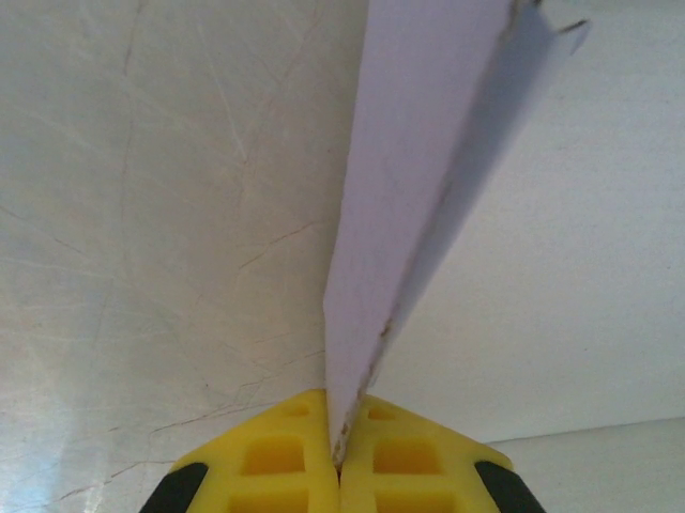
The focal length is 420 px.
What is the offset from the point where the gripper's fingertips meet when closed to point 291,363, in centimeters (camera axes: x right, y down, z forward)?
(-1.1, -1.0, 0.7)

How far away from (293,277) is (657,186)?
2.96 inches

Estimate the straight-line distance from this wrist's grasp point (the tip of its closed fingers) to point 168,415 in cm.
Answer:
4.4

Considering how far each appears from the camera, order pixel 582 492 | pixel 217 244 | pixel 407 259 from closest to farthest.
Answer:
pixel 407 259 → pixel 217 244 → pixel 582 492

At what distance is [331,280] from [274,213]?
0.018 m

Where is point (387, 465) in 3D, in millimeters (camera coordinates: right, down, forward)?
(9, 35, 71)

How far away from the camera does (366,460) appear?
6.4cm

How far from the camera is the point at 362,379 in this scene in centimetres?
6.6

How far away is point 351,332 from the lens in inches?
2.76

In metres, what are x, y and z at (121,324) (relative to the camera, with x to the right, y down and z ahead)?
(-0.043, 0.013, 0.084)

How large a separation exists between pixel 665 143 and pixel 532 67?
0.121 ft

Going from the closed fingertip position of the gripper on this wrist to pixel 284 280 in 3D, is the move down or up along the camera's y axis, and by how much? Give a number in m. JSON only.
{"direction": "up", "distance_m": 0.031}

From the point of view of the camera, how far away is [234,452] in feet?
0.216

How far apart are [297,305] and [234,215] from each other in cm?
2.5

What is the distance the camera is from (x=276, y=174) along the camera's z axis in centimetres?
7.0

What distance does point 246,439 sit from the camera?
0.070m

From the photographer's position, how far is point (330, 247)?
0.081 metres

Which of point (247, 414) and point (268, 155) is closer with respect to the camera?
point (268, 155)

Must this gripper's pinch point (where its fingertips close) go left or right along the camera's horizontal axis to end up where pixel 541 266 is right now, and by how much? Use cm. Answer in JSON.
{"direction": "right", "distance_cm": 4.3}

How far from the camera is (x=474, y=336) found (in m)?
0.102

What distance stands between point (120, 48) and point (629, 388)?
161mm

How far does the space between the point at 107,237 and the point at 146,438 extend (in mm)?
63

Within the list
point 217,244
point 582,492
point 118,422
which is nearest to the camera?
point 217,244

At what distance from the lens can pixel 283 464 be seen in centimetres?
7.2

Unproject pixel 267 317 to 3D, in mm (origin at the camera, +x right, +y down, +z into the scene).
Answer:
(-15, 13, 90)

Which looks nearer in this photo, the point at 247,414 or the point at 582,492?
the point at 247,414
